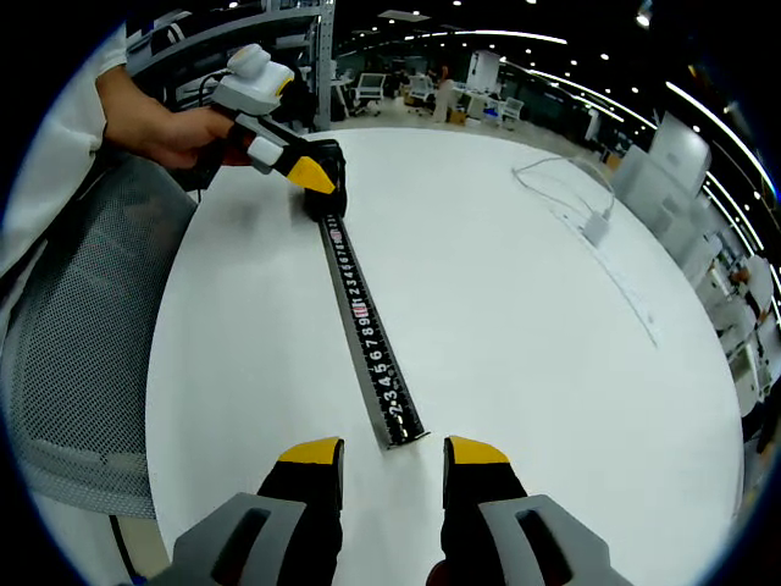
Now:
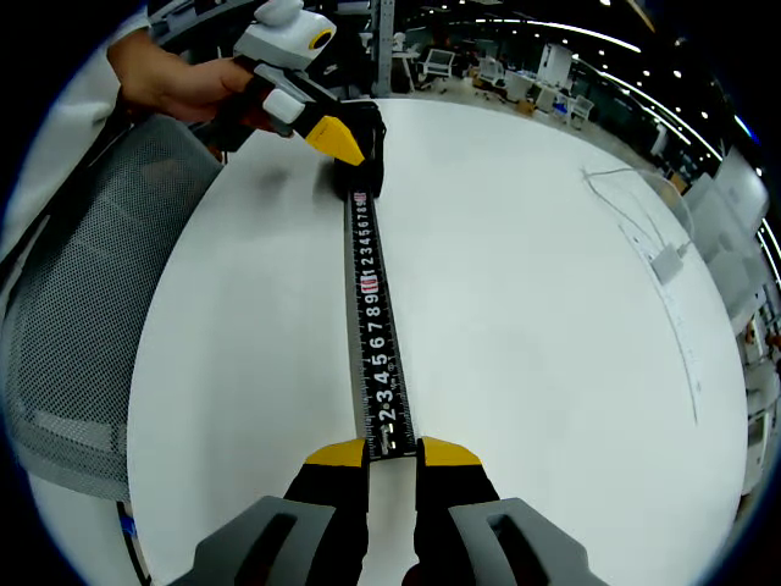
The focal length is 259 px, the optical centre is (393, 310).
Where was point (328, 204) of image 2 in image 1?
[305, 226]
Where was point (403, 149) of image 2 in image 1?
[356, 175]
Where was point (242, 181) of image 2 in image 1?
[219, 215]
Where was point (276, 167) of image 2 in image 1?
[250, 198]
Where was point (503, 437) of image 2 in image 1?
[484, 377]
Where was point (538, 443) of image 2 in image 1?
[515, 379]
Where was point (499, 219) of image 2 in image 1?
[445, 220]
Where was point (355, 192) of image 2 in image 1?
[326, 214]
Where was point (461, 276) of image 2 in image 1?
[423, 267]
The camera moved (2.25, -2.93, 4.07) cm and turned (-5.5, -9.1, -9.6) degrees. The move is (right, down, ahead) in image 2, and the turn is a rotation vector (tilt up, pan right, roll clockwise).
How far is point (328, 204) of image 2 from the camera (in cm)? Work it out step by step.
Match in image 1: (305, 226)
Lens distortion: too large to triangulate
Estimated depth ≈ 21.6 cm
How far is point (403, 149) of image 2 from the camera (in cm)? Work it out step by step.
Match in image 1: (356, 175)
Lens distortion: too large to triangulate
Estimated depth ≈ 27.9 cm
